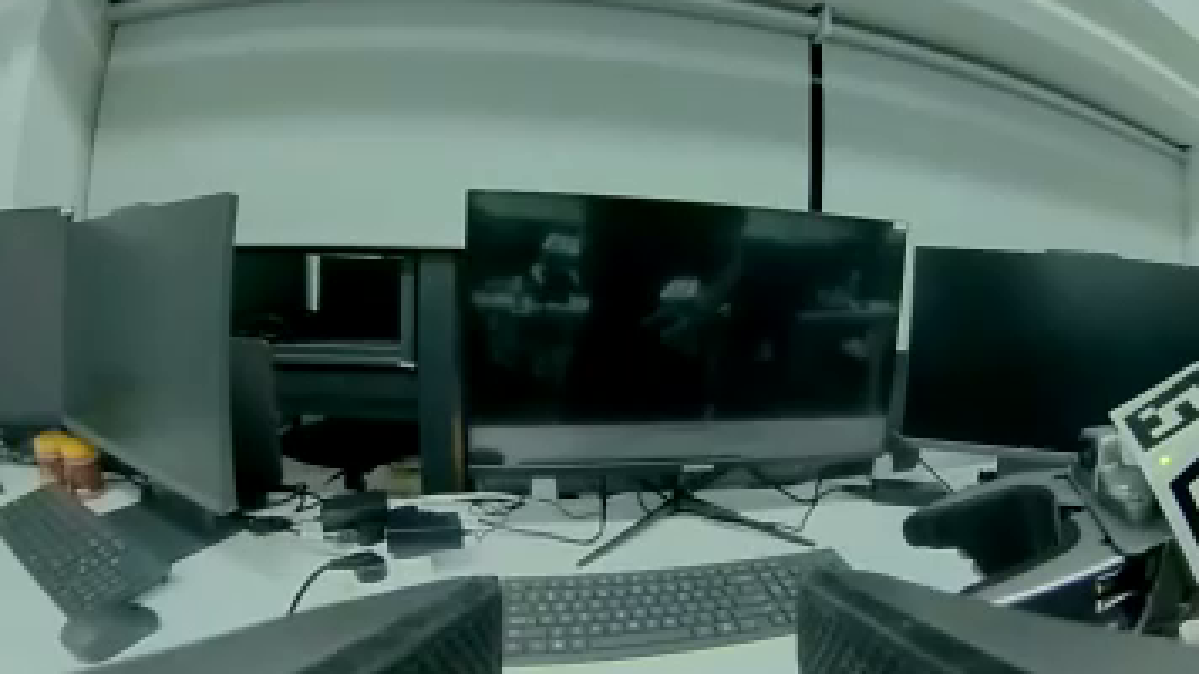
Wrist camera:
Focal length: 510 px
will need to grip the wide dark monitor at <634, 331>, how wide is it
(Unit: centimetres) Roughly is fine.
35 centimetres
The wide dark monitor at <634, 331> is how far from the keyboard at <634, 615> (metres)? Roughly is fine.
Somewhere around 0.34 metres.
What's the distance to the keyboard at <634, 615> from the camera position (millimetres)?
Roughly 495 millimetres.
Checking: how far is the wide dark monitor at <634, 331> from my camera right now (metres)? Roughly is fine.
Close to 0.65 metres.
